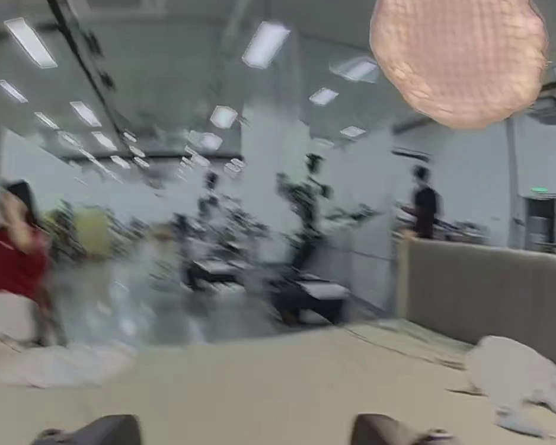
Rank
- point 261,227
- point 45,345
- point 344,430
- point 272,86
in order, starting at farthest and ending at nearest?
1. point 272,86
2. point 261,227
3. point 45,345
4. point 344,430

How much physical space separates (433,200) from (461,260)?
3546 millimetres

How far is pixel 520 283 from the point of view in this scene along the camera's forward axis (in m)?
0.86

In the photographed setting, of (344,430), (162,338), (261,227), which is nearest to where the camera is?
(344,430)

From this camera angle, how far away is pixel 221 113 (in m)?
7.74

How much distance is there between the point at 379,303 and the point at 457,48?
8.378 feet

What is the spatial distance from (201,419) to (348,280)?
3.44 m

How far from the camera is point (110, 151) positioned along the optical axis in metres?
7.00

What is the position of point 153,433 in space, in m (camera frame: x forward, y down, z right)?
(0.551, 0.420, -0.246)

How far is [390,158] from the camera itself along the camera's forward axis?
118.69 inches

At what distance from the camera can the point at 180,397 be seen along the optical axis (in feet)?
2.33

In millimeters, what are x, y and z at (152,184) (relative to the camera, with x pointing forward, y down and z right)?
(7196, -912, -2785)

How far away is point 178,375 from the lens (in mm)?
831

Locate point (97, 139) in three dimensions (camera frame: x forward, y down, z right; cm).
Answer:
(682.3, -200.4, -402.7)

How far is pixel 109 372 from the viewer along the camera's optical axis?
804 mm

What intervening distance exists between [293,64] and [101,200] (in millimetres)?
5017

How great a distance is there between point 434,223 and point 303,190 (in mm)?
2194

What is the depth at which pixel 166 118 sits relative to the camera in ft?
24.38

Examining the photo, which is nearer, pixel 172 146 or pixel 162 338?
pixel 162 338

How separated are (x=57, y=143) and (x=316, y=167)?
6.37 m

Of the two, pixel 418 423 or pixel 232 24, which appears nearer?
pixel 418 423

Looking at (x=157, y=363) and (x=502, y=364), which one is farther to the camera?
(x=157, y=363)

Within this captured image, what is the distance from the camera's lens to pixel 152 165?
7.23 metres
